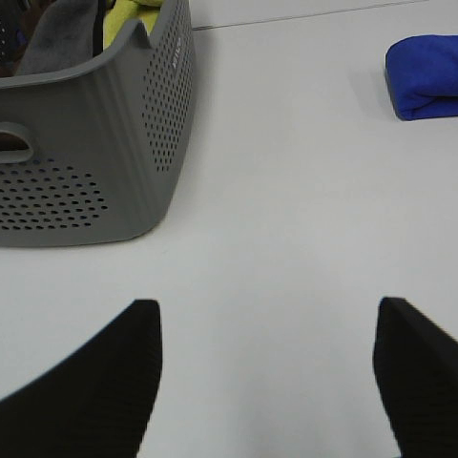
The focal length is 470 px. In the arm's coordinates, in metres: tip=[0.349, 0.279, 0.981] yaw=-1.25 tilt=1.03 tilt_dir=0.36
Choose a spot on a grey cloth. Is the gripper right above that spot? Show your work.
Grey cloth: pixel (60, 45)
Where the gripper would land: below the picture
Gap right in the picture: about -0.207 m
Gap up in the picture: about 0.357 m
Picture right, in the arm's axes = (cos(yaw), sin(yaw)) = (cos(-1.25), sin(-1.25)) = (0.315, -0.949)
Picture up, in the arm's axes = (-sin(yaw), cos(yaw)) = (0.949, 0.315)
Move = gap right * picture right + gap up * picture up = -0.207 * (0.315, -0.949) + 0.357 * (0.949, 0.315) = (0.274, 0.309) m
New position = tip + move = (0.349, 0.279) + (0.274, 0.309) = (0.623, 0.588) m
Length of the move = sqrt(0.274^2 + 0.309^2) = 0.413 m
Lined up (within 0.02 m)? 0.413 >= 0.02, so no
